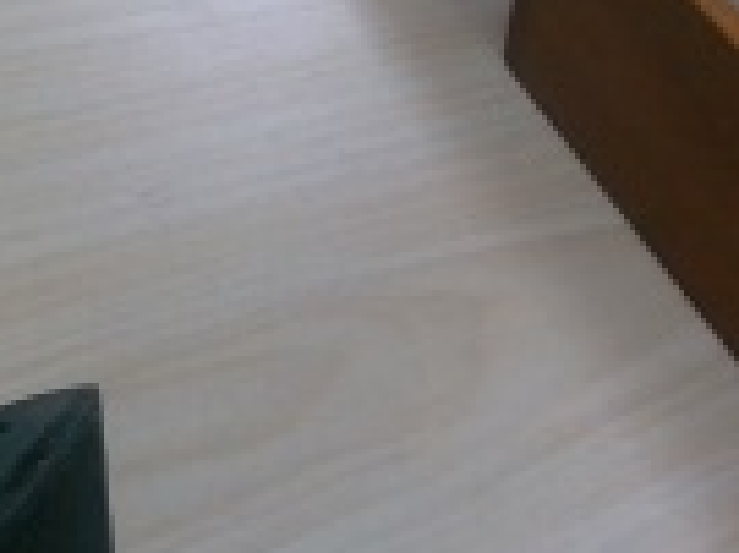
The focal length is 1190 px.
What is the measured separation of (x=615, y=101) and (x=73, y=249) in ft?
0.347

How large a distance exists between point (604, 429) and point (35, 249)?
108mm

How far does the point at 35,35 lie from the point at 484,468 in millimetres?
138

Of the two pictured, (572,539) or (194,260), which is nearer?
(572,539)

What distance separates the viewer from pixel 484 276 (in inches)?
8.87

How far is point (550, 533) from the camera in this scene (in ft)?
0.619

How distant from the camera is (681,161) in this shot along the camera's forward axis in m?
0.216

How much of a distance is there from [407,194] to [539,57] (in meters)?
0.043

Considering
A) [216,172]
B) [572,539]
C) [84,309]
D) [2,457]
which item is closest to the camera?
[2,457]

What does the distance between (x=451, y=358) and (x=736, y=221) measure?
55 millimetres

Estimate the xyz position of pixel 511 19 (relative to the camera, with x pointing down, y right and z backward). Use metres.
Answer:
(-0.055, 0.031, -0.259)

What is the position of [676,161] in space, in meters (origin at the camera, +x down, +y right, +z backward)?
(-0.021, 0.056, -0.218)

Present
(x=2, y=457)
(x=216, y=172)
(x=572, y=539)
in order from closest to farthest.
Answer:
(x=2, y=457)
(x=572, y=539)
(x=216, y=172)

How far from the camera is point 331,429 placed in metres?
0.199

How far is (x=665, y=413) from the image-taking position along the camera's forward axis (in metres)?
0.207

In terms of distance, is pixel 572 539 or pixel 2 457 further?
pixel 572 539

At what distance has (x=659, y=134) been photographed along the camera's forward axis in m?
0.220

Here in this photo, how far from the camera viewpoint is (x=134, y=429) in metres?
0.196

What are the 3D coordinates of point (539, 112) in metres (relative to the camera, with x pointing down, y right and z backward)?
(-0.035, 0.037, -0.259)

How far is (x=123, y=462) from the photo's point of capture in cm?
19.2

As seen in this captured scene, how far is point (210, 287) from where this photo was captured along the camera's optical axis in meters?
0.218

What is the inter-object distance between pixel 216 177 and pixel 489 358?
0.066 m
